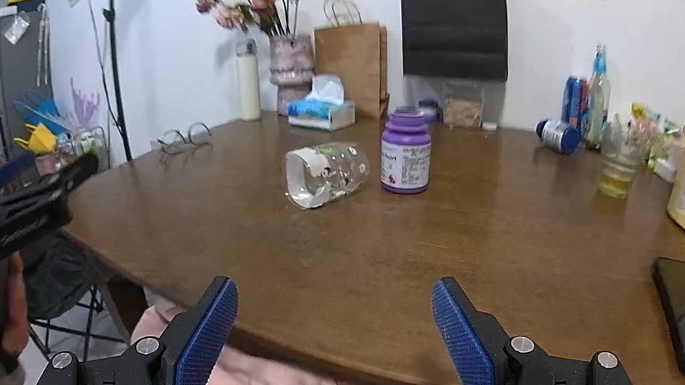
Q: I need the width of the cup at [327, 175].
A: About 0.070 m
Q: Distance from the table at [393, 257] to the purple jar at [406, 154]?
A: About 0.148 m
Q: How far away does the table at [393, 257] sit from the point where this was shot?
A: About 0.288 m
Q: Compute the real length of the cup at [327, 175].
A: About 0.106 m
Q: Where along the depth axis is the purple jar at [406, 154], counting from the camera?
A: About 0.386 m
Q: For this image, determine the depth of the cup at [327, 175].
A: About 0.366 m
